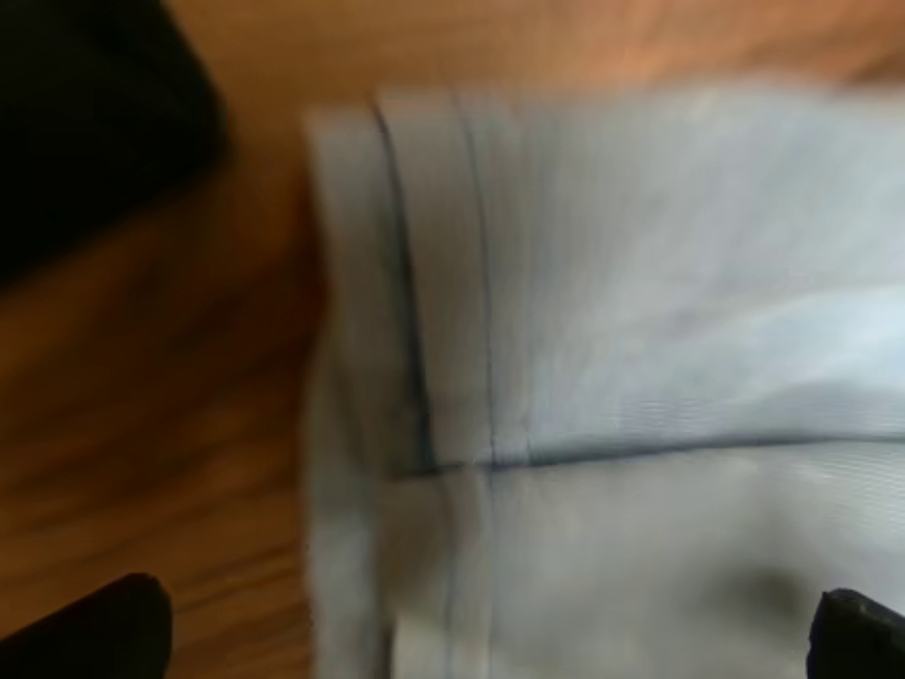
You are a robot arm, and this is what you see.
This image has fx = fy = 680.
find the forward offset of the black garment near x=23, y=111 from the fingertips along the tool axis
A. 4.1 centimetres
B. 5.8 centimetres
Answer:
A
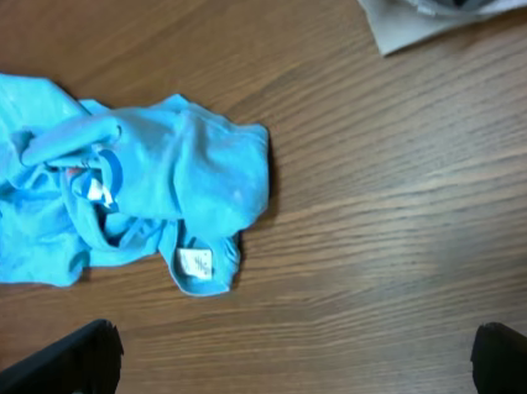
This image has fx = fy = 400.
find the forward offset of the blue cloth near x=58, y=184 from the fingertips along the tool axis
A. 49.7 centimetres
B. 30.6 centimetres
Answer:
B
